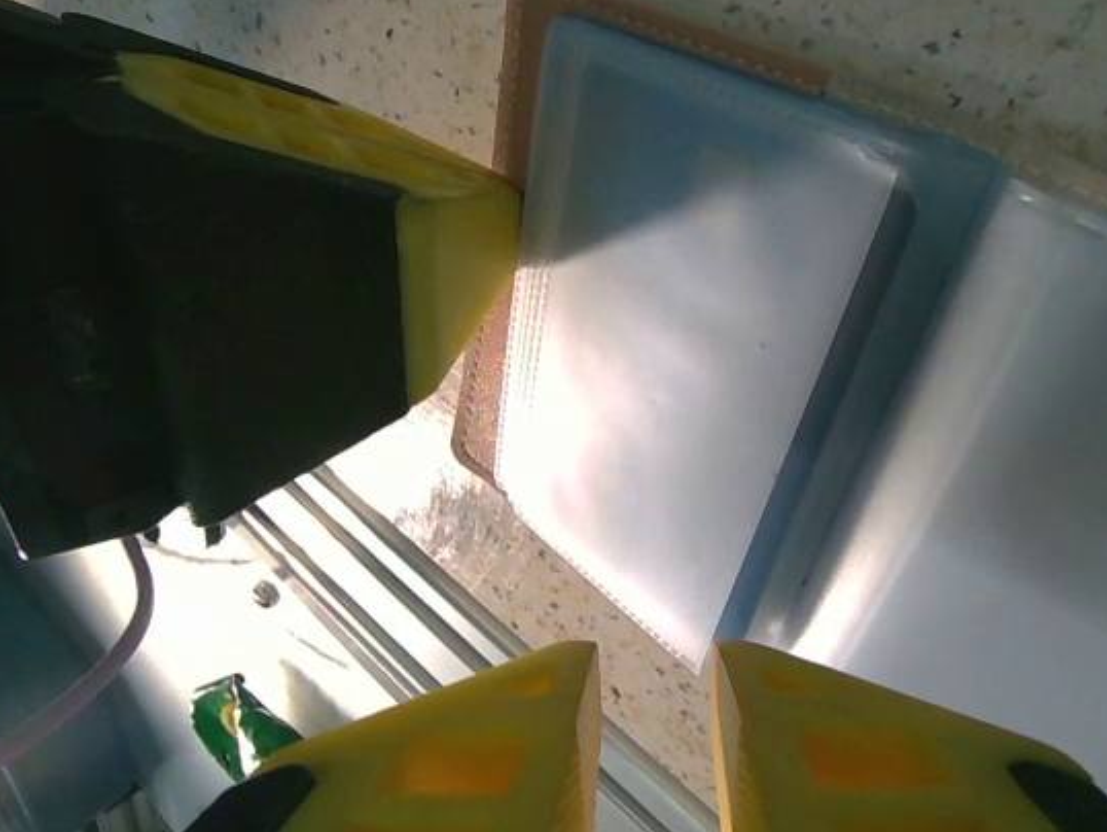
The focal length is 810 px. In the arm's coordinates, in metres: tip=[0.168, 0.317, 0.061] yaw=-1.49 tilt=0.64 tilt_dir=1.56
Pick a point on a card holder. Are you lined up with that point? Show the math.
Card holder: pixel (521, 46)
Spot straight below the gripper: (808, 528)
Error right in the picture ≈ -0.063 m
Error up in the picture ≈ 0.067 m
Picture right, in the arm's axes = (cos(yaw), sin(yaw)) = (cos(-1.49), sin(-1.49)) = (0.081, -0.997)
Picture up, in the arm's axes = (-sin(yaw), cos(yaw)) = (0.997, 0.081)
Move = error right · picture right + error up · picture up = -0.063 · (0.081, -0.997) + 0.067 · (0.997, 0.081) = (0.062, 0.068) m
Goal = tip + move = (0.168, 0.317) + (0.062, 0.068) = (0.230, 0.385) m
Length of the move = √(0.062² + 0.068²) = 0.092 m
Lined up (within 0.02 m)? 0.092 ≥ 0.02, so no
